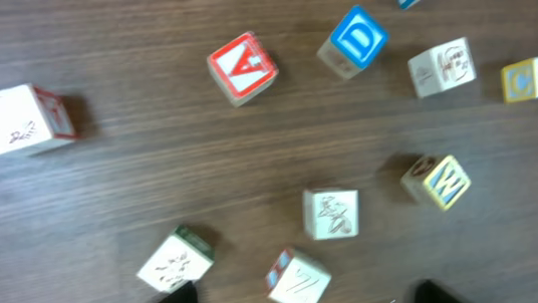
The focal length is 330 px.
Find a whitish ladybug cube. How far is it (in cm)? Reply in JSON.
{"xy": [243, 68], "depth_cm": 19.3}
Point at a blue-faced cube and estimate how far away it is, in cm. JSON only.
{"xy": [349, 49], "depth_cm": 20.4}
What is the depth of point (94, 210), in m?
0.205
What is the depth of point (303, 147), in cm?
23.3
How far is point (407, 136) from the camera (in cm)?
25.2
